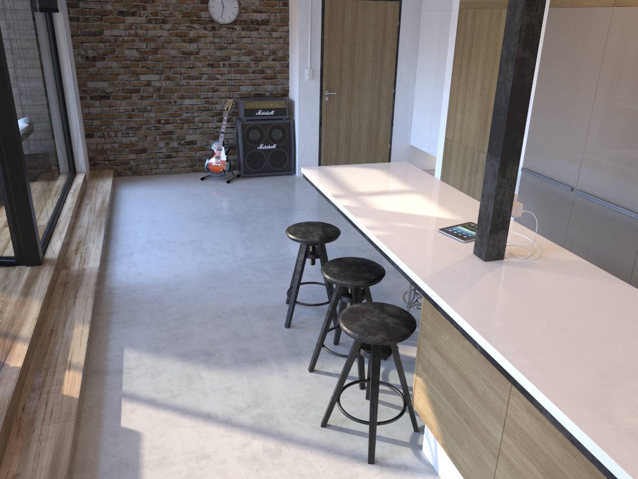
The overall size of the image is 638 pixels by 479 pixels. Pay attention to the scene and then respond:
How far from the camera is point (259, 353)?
336cm

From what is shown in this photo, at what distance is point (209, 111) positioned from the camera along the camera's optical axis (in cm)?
692

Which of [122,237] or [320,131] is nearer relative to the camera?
[122,237]

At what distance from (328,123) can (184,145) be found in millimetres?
1832

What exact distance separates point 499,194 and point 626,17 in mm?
1824

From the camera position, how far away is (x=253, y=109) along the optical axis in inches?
266

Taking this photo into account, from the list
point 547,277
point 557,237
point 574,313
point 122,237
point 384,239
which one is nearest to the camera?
point 574,313

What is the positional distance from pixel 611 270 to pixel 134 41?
5.52 metres

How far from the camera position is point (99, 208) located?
549 cm

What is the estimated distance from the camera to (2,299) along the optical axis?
11.5 feet

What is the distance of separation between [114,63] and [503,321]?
232 inches

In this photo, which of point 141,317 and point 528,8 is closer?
point 528,8

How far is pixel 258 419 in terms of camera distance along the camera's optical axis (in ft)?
9.22

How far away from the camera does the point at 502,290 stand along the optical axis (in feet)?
7.19

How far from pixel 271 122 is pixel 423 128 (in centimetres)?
191

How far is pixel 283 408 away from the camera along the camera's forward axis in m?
2.89

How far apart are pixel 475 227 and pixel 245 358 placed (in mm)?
1539

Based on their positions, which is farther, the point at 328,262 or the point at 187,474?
the point at 328,262

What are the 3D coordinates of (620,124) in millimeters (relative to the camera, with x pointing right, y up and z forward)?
(1855, 759, 3395)

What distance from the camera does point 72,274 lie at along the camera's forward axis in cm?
409

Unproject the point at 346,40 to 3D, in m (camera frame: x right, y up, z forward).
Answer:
(0.32, 2.48, 6.61)

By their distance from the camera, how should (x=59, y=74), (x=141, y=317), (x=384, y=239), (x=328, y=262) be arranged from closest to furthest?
(x=384, y=239)
(x=328, y=262)
(x=141, y=317)
(x=59, y=74)

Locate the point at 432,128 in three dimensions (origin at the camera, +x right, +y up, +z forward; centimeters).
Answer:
(139, 146, 676)
